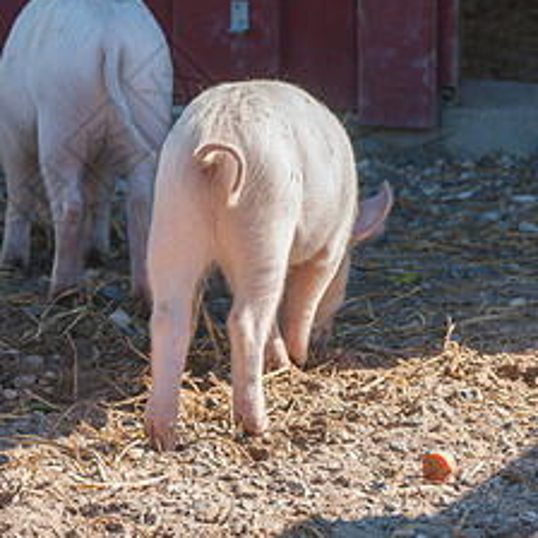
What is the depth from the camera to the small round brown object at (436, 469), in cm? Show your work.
Opposite edges: (421, 467), (455, 467)
True size parallel to the image plane ≈ 9.4 cm
Apparent size = 455 - 421 = 34 px
Focal length ≈ 1620 px
Distance = focal length · true size / apparent size = 1620 · 9.4 / 34 = 447.9 cm
